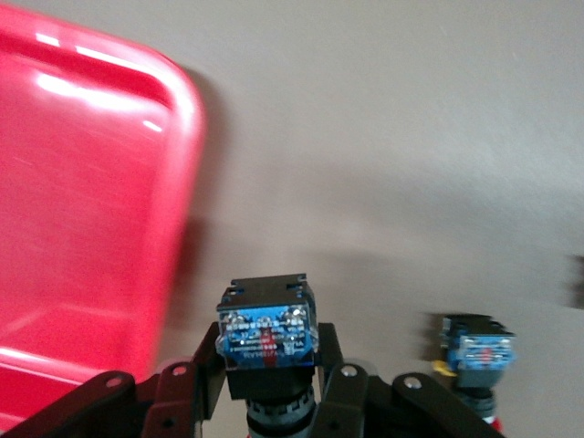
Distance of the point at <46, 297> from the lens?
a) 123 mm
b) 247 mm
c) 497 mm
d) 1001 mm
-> b) 247 mm
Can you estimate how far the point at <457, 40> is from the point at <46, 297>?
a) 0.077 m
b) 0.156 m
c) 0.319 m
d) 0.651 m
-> c) 0.319 m
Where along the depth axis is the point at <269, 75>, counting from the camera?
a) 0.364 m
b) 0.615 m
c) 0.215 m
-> c) 0.215 m
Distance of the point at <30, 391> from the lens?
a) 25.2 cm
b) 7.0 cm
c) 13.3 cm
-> a) 25.2 cm
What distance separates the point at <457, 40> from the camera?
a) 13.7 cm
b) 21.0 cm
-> b) 21.0 cm
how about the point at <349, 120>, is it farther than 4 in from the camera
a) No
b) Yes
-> b) Yes
